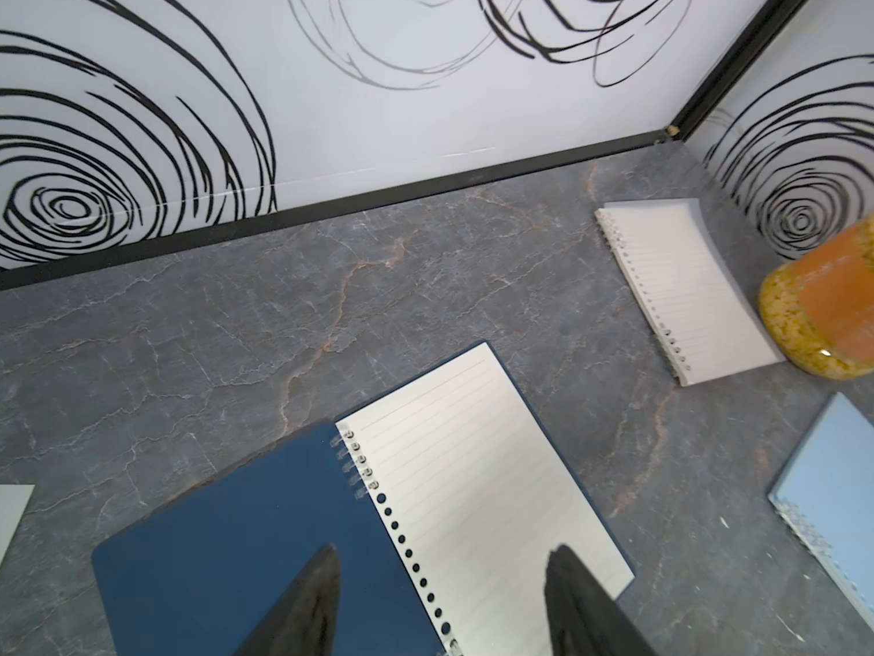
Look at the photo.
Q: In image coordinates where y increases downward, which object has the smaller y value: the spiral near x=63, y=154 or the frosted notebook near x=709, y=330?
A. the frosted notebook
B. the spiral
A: B
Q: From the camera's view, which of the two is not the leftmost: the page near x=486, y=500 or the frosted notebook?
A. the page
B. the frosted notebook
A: B
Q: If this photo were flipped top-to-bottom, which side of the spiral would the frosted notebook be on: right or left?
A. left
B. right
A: B
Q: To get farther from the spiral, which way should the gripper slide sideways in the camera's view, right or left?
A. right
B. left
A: A
